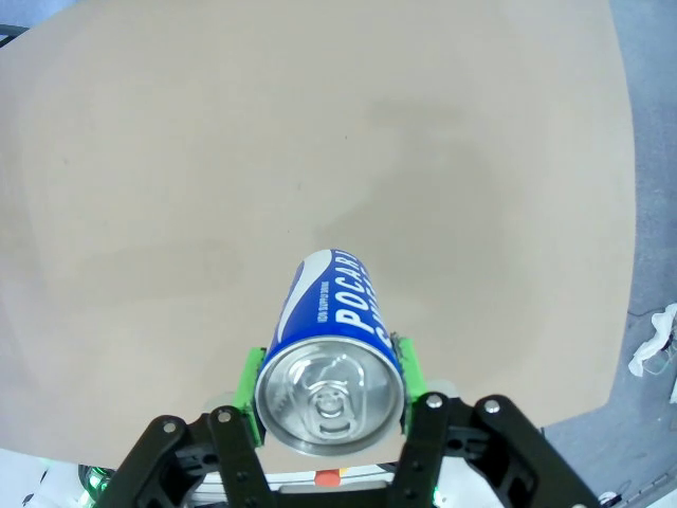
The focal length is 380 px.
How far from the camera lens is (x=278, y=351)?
110mm

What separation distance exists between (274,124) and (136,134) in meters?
0.14

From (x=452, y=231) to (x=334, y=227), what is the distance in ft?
0.37

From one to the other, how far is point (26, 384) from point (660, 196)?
202.3cm

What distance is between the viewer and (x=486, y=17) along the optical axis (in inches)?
11.56

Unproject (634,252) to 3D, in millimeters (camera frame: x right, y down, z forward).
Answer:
(360, -12, 359)

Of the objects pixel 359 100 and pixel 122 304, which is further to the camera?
pixel 122 304

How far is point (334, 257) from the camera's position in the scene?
0.646 feet

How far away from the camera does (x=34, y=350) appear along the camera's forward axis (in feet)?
1.24

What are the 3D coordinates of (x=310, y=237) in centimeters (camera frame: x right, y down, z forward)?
(-2.6, -2.2, 34.8)

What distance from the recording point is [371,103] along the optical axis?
0.32 meters

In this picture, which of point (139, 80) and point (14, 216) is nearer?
point (139, 80)

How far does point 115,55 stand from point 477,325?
0.47m

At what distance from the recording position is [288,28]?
0.971ft

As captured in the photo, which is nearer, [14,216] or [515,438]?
[515,438]

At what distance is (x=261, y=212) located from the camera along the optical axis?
0.34 metres

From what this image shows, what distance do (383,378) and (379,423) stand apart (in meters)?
0.02

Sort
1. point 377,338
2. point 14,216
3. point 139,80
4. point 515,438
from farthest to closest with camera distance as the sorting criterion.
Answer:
point 14,216 → point 139,80 → point 377,338 → point 515,438

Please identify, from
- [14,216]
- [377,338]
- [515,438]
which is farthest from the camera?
[14,216]

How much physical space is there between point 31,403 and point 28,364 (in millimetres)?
78

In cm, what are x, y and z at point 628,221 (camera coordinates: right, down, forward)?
(34.2, -4.7, 34.9)

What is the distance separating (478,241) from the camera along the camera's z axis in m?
0.35

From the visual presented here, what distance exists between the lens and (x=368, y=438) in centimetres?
12.0
